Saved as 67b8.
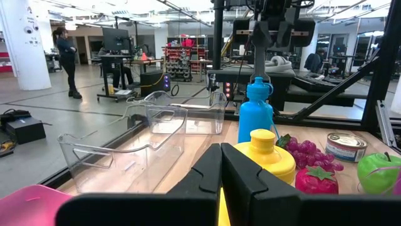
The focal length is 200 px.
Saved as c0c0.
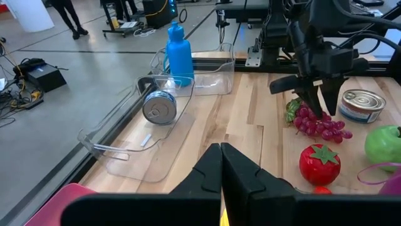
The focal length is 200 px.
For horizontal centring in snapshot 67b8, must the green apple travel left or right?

left

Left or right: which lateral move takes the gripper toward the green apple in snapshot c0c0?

right

